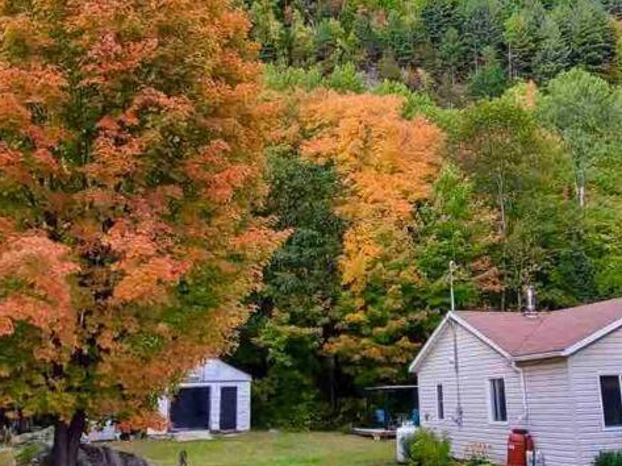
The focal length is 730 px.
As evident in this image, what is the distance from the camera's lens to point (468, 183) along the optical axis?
33.8m

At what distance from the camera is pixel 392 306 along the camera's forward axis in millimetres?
32755

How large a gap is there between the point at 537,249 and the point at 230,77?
2322cm

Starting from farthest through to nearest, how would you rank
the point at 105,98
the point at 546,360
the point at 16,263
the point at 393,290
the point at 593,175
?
1. the point at 593,175
2. the point at 393,290
3. the point at 546,360
4. the point at 105,98
5. the point at 16,263

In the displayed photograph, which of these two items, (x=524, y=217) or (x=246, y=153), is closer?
(x=246, y=153)

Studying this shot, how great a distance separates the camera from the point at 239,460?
78.1ft

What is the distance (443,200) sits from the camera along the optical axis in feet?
110

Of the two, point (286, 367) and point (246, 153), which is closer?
point (246, 153)

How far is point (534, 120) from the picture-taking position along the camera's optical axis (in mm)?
41400

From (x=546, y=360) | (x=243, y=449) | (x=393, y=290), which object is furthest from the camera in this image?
(x=393, y=290)

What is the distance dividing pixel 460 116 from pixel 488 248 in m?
7.52

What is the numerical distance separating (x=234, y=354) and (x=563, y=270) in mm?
16782

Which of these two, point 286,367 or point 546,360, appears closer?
point 546,360

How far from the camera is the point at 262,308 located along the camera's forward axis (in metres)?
37.7

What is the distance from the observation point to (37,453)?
22157 millimetres

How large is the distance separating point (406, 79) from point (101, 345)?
66.9 metres

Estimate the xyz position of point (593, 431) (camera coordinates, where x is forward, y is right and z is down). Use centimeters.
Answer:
(1576, 614, 428)

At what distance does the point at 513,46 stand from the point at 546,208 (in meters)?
46.6

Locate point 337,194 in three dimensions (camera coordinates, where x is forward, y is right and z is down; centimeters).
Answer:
(3607, 134, -194)

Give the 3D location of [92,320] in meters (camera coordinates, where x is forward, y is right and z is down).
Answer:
(13.34, -3.78, 1.50)

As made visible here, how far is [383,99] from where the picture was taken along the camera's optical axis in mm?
37599

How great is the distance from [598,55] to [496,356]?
199 feet

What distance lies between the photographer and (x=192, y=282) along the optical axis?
14.5 m
